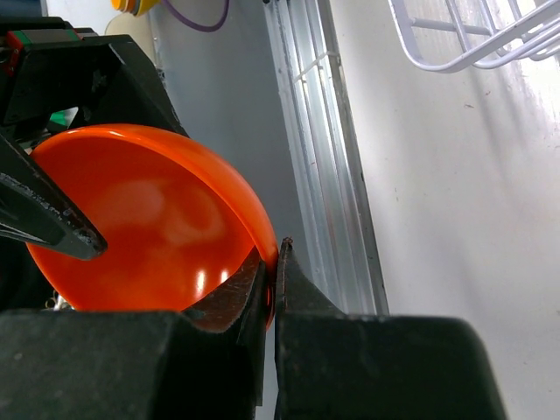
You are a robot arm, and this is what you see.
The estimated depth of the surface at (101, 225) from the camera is 6.5in.
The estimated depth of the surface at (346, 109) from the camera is 13.4in.
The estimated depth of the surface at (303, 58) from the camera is 15.0in.
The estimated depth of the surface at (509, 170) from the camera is 8.9in.
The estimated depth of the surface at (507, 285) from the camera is 9.2in.
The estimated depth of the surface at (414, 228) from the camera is 11.4in.
